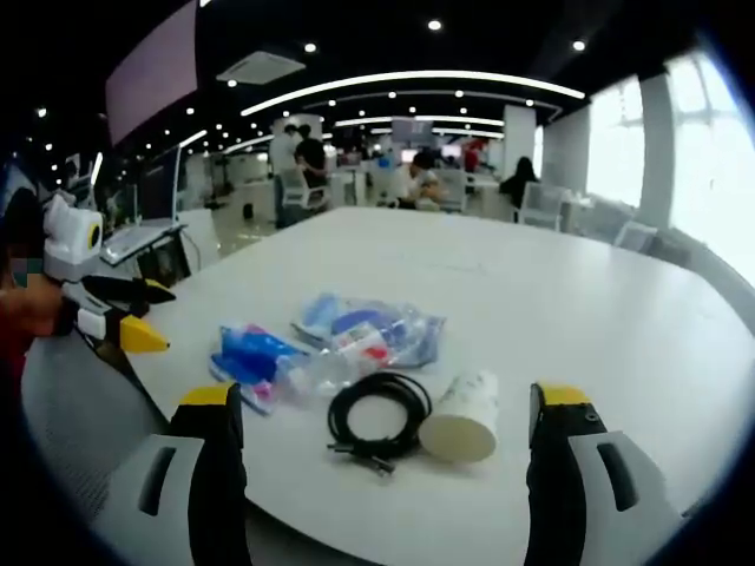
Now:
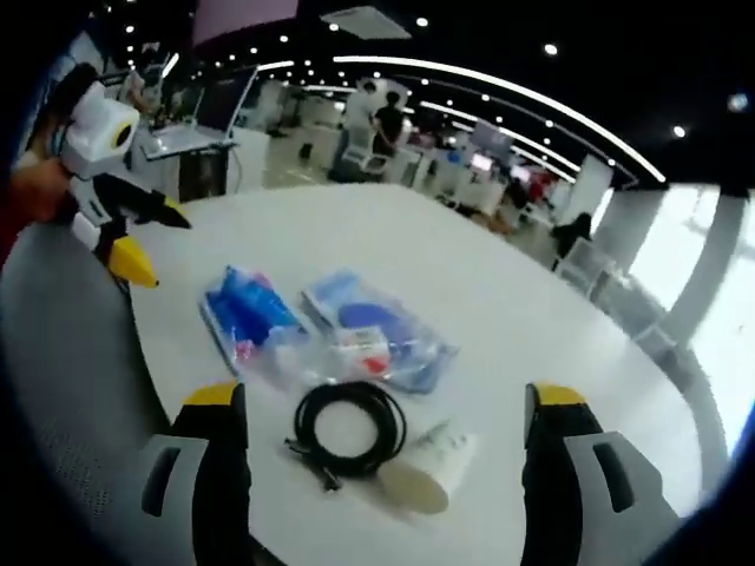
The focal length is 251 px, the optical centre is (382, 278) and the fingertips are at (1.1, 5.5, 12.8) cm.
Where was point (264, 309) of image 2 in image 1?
[265, 349]
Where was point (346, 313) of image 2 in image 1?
[336, 325]
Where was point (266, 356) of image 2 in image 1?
[282, 387]
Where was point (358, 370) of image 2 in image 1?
[364, 362]
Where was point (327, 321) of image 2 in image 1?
[322, 339]
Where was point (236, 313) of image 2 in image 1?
[242, 362]
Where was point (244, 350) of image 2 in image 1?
[263, 391]
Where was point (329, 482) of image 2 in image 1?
[382, 467]
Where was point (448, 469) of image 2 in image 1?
[478, 406]
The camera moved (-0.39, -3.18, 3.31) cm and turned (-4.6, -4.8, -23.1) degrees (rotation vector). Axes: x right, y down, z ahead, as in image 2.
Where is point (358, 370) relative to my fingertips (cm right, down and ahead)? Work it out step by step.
Match in image 1: (364, 362)
Lens distortion: small
Corrected for the turn = (364, 362) rotated by (4.6, 4.8, 23.1) degrees = (358, 331)
Shift in y = 331 - 370 = -39 px
Pixels from centre = 331 - 278 = 53 px
Depth = (focal length * move down - pixels from centre * move ahead) / shift = (251 * (-3.18) - 53 * 3.31) / (-39) = (-798.18 - 175.43) / (-39) = -973.61 / (-39) = 25.0 cm
Right of the camera ~ -2.4 cm
Down from the camera ~ 9.6 cm
Offset = (right, down, depth) - fingertips = (-2.4, 9.6, 25.0) - (1.1, 5.5, 12.8) = (-3.5, 4.1, 12.2) cm
Between the fingers? no
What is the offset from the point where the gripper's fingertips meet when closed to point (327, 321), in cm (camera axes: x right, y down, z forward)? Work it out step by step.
Match in image 1: (322, 339)
Lens distortion: small
Corrected for the turn = (322, 339) rotated by (4.6, 4.8, 23.1) degrees = (329, 294)
Shift in y = 294 - 321 = -27 px
Pixels from centre = 294 - 278 = 16 px
Depth = (focal length * move down - pixels from centre * move ahead) / shift = (251 * (-3.18) - 16 * 3.31) / (-27) = (-798.18 - 52.96) / (-27) = -851.14 / (-27) = 31.5 cm
Right of the camera ~ -7.1 cm
Down from the camera ~ 5.5 cm
Offset = (right, down, depth) - fingertips = (-7.1, 5.5, 31.5) - (1.1, 5.5, 12.8) = (-8.2, 0.0, 18.7) cm
Between the fingers? no
